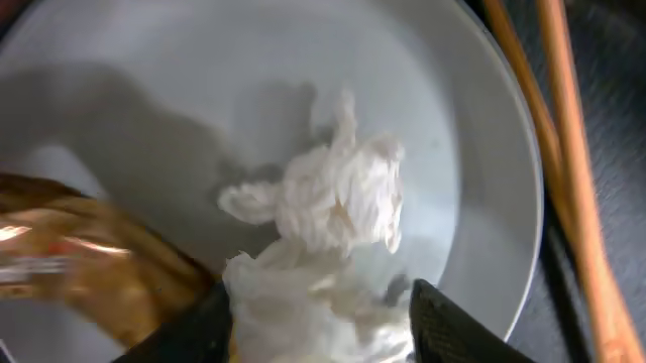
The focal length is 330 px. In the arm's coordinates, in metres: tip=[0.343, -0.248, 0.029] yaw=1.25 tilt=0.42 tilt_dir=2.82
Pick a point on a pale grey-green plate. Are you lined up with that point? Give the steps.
Pale grey-green plate: at (454, 121)
Going straight down, the gripper lands at: (320, 285)
Offset right in the picture ≈ 0.051 m
Offset up in the picture ≈ 0.057 m
Picture right, in the arm's axes = (cos(yaw), sin(yaw)) = (cos(1.25), sin(1.25)) = (0.315, 0.949)
Picture up, in the arm's axes = (-sin(yaw), cos(yaw)) = (-0.949, 0.315)
Move = offset right * picture right + offset up * picture up = 0.051 * (0.315, 0.949) + 0.057 * (-0.949, 0.315) = (-0.038, 0.066) m
New position = tip + move = (0.343, -0.248) + (-0.038, 0.066) = (0.305, -0.182) m
Length of the move = sqrt((-0.038)^2 + 0.066^2) = 0.076 m
Lined up (within 0.02 m)? 0.076 >= 0.02, so no
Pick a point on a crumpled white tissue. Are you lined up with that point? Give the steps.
Crumpled white tissue: at (333, 216)
Going straight down, the gripper lands at: (320, 285)
Offset right in the picture ≈ 0.004 m
Offset up in the picture ≈ 0.021 m
Picture right, in the arm's axes = (cos(yaw), sin(yaw)) = (cos(1.25), sin(1.25)) = (0.315, 0.949)
Picture up, in the arm's axes = (-sin(yaw), cos(yaw)) = (-0.949, 0.315)
Move = offset right * picture right + offset up * picture up = 0.004 * (0.315, 0.949) + 0.021 * (-0.949, 0.315) = (-0.019, 0.010) m
New position = tip + move = (0.343, -0.248) + (-0.019, 0.010) = (0.324, -0.238) m
Length of the move = sqrt((-0.019)^2 + 0.010^2) = 0.021 m
Lined up (within 0.02 m)? 0.021 >= 0.02, so no
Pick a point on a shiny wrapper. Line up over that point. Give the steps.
Shiny wrapper: at (82, 263)
Going straight down, the gripper lands at: (320, 285)
Offset right in the picture ≈ -0.079 m
Offset up in the picture ≈ 0.005 m
Picture right, in the arm's axes = (cos(yaw), sin(yaw)) = (cos(1.25), sin(1.25)) = (0.315, 0.949)
Picture up, in the arm's axes = (-sin(yaw), cos(yaw)) = (-0.949, 0.315)
Move = offset right * picture right + offset up * picture up = -0.079 * (0.315, 0.949) + 0.005 * (-0.949, 0.315) = (-0.030, -0.073) m
New position = tip + move = (0.343, -0.248) + (-0.030, -0.073) = (0.313, -0.321) m
Length of the move = sqrt((-0.030)^2 + (-0.073)^2) = 0.079 m
Already lined up (within 0.02 m)? 0.079 >= 0.02, so no
